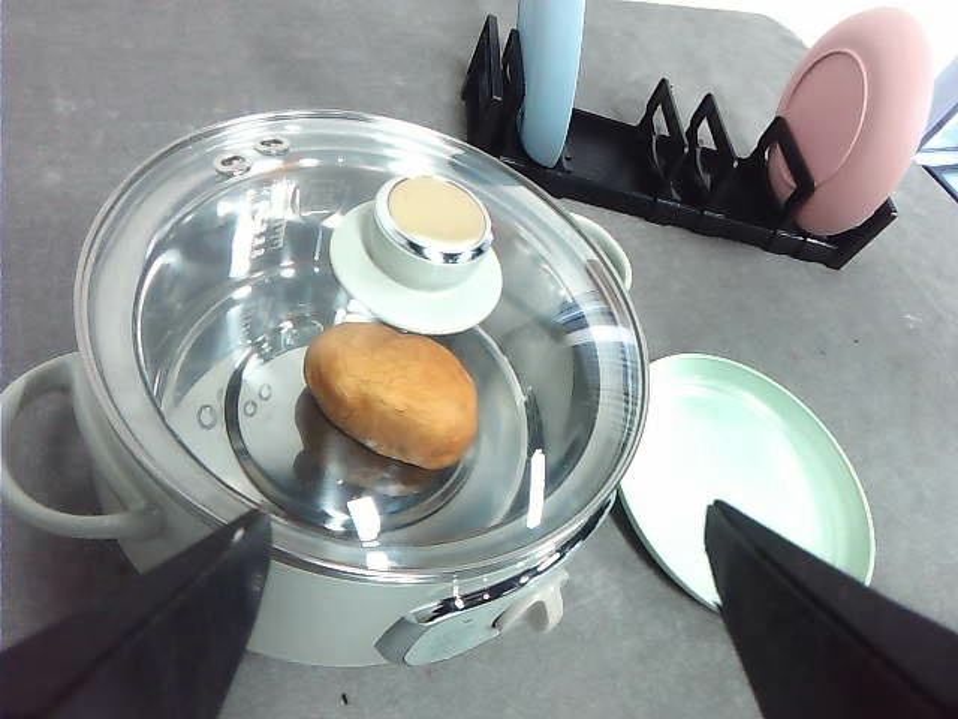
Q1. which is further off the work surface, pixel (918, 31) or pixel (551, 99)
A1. pixel (918, 31)

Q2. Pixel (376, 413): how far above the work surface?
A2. 9.3 cm

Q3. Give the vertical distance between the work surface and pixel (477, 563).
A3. 14.0 cm

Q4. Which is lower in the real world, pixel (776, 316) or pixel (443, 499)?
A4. pixel (776, 316)

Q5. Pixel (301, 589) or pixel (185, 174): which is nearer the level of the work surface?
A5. pixel (301, 589)

